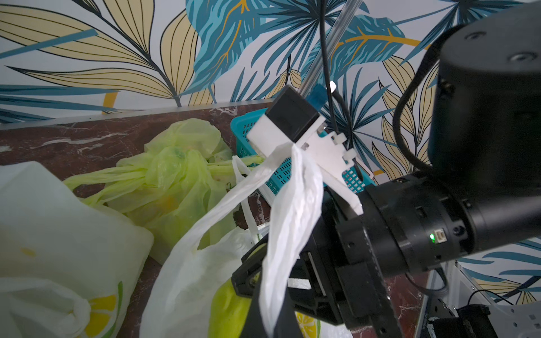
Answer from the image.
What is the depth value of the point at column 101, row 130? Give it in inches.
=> 14.7
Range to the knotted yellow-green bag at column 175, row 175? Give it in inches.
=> 9.8
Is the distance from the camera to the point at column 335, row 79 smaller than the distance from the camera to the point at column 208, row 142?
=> No.
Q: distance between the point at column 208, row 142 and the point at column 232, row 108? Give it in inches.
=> 11.9
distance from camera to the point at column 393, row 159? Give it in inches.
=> 26.5
